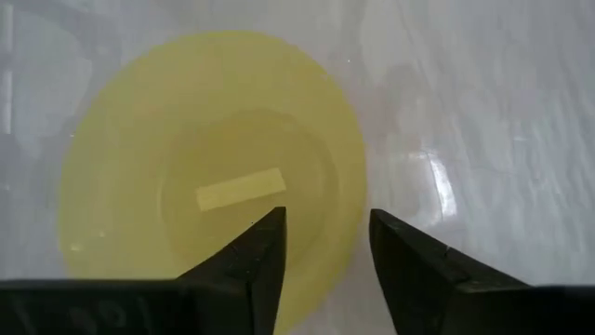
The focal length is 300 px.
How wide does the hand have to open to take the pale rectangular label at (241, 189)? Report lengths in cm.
1.3 cm.
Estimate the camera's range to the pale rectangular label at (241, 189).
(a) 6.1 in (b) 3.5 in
(a)
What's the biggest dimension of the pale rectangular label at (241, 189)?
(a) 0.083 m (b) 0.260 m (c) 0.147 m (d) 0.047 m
(d)
